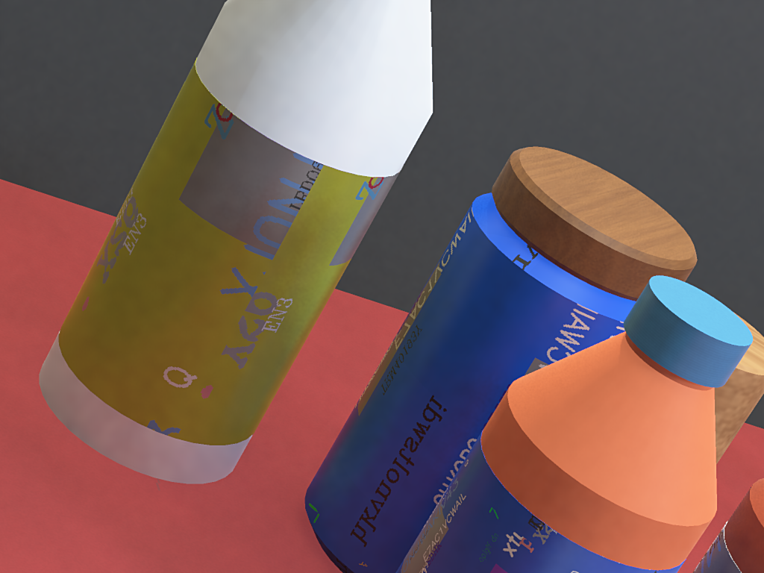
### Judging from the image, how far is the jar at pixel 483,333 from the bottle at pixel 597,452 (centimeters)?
8.4 centimeters

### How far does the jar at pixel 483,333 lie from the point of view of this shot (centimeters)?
58.7 centimeters

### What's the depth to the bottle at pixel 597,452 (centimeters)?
51.1 centimeters

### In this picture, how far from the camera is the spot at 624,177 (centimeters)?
116.9 centimeters

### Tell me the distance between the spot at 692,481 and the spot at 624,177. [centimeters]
66.2 centimeters

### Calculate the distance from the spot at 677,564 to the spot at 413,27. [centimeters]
16.7 centimeters

